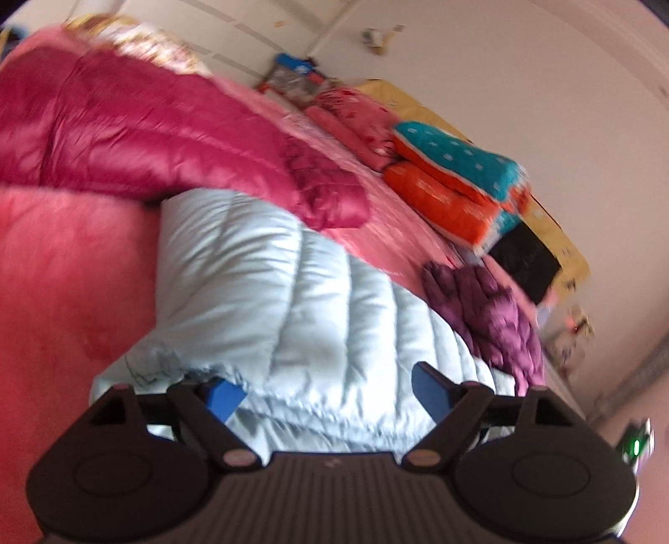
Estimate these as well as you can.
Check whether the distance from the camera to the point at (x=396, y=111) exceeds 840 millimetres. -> Yes.
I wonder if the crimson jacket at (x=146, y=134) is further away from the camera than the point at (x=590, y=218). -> No.
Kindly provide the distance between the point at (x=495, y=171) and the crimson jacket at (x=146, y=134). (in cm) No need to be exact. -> 116
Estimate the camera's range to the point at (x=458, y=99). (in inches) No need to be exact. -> 61
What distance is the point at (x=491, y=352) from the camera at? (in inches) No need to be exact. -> 17
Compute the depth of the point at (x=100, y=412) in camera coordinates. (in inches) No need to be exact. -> 3
